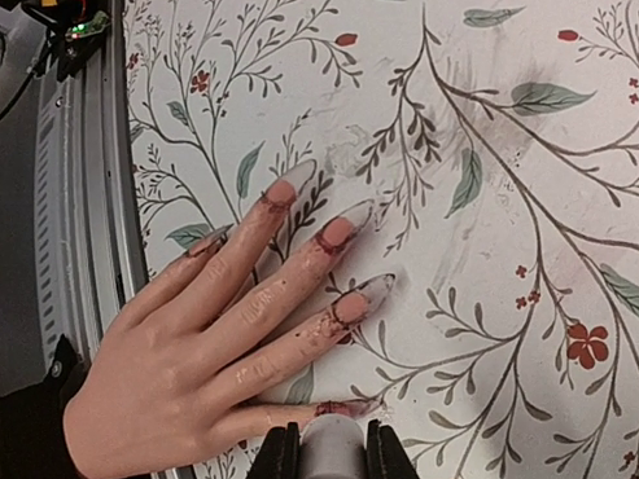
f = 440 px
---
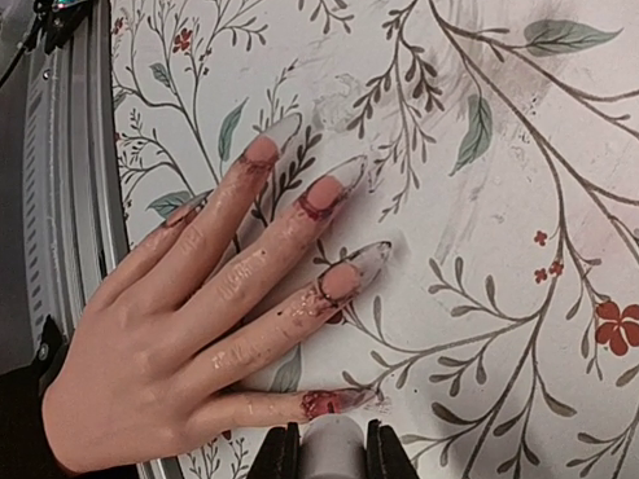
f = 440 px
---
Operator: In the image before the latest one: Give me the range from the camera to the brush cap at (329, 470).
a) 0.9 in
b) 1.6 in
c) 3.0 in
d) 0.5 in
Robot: c
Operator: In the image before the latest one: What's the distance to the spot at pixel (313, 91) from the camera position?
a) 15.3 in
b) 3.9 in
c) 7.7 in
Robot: c
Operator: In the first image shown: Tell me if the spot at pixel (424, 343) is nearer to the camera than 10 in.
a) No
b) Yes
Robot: b
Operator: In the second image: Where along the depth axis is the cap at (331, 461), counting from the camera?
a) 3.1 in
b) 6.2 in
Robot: a
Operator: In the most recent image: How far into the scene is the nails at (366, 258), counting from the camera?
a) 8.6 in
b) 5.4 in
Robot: b
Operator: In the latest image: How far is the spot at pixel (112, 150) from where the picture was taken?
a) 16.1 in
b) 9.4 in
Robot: b
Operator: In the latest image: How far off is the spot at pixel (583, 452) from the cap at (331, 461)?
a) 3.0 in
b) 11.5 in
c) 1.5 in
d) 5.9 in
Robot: a
